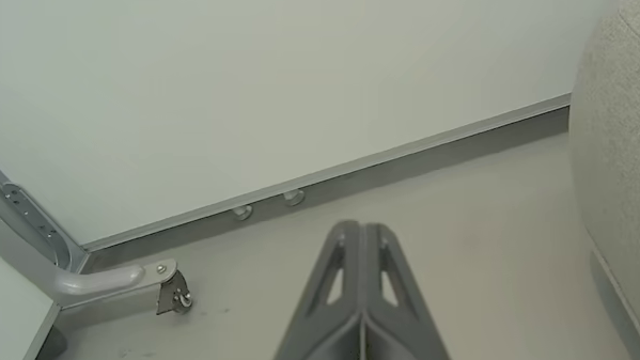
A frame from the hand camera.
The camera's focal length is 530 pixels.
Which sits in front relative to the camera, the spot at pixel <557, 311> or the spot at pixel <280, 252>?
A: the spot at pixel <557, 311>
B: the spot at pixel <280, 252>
A
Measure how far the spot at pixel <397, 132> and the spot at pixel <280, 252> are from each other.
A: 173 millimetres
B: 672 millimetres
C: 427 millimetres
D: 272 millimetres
D
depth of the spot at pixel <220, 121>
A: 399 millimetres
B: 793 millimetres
B
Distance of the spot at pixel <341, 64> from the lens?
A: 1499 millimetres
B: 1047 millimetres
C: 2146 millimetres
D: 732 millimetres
D
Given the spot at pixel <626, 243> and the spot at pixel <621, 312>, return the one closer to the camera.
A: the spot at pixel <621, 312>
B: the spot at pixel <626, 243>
B
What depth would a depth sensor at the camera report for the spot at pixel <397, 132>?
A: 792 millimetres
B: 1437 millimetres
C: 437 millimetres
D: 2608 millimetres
A
